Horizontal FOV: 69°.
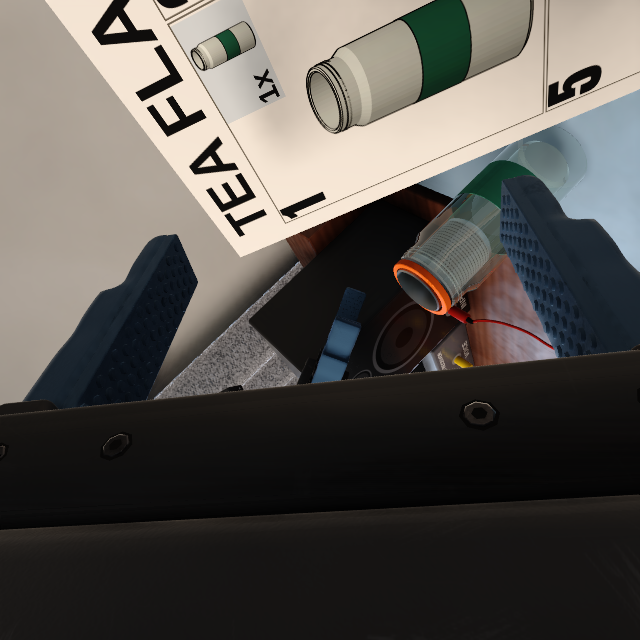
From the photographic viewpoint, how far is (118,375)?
0.112 m

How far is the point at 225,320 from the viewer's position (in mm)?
932

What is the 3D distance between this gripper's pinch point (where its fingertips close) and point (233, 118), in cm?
8.0

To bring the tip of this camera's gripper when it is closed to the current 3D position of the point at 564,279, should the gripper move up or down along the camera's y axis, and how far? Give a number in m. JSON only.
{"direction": "down", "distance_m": 0.019}

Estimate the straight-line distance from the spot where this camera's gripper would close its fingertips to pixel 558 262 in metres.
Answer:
0.070

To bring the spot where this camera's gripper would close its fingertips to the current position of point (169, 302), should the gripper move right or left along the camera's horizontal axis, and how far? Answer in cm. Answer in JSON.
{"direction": "left", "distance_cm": 5.1}

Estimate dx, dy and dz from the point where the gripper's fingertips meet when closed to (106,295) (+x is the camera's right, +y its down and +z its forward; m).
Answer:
(-0.063, 0.020, -0.022)

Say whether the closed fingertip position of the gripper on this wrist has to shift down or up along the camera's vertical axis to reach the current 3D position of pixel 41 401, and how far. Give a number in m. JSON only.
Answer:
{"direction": "down", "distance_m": 0.043}

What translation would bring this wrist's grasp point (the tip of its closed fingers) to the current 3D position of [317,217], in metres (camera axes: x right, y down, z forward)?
(-0.006, -0.025, 0.089)

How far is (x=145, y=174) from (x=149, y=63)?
57.4 centimetres

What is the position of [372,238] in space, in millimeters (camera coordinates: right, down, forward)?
(74, -114, 657)

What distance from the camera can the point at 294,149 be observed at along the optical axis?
0.678 ft

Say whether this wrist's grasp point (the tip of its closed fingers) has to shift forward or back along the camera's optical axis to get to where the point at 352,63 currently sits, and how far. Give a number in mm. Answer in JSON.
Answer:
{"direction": "forward", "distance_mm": 32}

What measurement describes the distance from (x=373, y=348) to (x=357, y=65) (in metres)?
0.461

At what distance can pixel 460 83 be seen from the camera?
0.197m

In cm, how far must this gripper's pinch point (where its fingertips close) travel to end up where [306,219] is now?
9.2

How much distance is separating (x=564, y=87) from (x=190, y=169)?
0.169 meters

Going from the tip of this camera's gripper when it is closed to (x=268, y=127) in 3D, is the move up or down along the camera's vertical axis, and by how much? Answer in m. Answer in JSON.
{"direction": "up", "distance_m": 0.054}

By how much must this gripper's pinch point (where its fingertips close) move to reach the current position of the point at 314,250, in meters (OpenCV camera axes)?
(-0.013, -0.074, 0.528)

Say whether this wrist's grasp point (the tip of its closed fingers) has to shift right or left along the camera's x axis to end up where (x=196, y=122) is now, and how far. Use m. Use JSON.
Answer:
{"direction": "left", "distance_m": 0.055}
